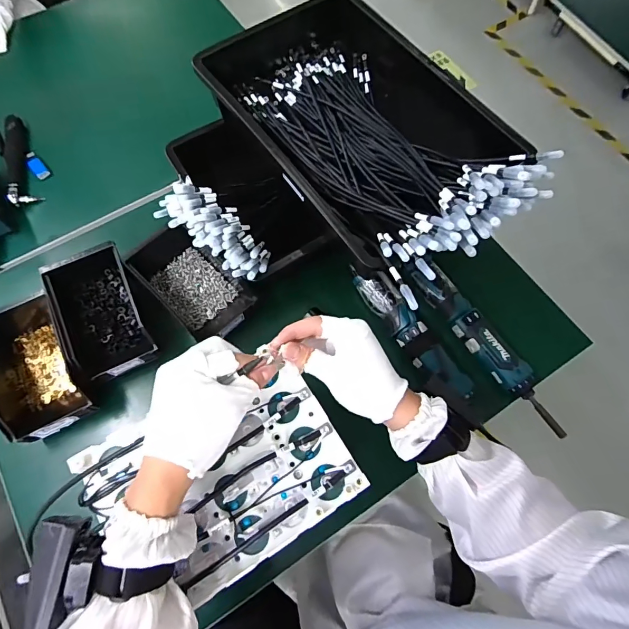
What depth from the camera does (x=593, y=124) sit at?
1.779m

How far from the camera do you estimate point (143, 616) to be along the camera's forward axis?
0.900 feet

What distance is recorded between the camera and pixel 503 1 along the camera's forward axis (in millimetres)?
2038

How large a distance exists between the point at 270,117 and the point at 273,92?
6.4cm

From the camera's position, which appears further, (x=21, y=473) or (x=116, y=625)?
(x=21, y=473)

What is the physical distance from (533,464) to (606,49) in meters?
1.991

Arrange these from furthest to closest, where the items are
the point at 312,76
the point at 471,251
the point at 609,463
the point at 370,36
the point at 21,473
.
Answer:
the point at 609,463 → the point at 370,36 → the point at 312,76 → the point at 21,473 → the point at 471,251

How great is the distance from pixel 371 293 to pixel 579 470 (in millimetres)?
1868

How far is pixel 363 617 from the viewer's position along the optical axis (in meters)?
0.472

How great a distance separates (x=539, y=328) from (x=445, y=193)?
0.946 ft

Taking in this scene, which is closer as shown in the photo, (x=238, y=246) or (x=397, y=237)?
(x=397, y=237)

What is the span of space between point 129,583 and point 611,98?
2.515 m

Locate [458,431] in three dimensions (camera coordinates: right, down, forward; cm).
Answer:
(13.7, 11.1, 37.3)

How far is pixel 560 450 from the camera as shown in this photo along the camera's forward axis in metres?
1.906

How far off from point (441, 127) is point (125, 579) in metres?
0.715

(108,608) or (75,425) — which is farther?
(75,425)

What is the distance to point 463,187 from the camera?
471 mm

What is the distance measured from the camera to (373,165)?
567 millimetres

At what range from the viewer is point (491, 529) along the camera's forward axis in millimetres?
357

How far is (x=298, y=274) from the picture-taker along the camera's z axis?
1.943 ft

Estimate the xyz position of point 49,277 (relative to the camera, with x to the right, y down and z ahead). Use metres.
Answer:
(-0.367, -0.051, 0.545)

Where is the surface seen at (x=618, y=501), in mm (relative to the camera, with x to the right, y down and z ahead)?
(1347, 830, 1742)

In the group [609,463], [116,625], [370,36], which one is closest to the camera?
[116,625]
